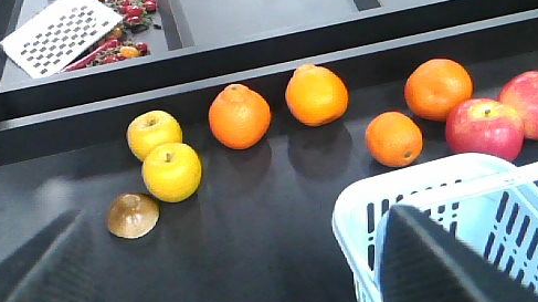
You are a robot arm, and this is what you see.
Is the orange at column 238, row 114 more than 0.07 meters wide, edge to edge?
yes
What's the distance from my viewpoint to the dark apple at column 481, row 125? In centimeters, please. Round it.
About 69 centimeters from the camera.
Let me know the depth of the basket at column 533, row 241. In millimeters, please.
Estimated at 533 millimeters.
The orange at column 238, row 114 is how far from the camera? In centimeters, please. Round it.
Estimated at 78 centimeters.
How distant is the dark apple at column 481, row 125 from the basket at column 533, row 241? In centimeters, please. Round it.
Straight line: 19 centimeters.
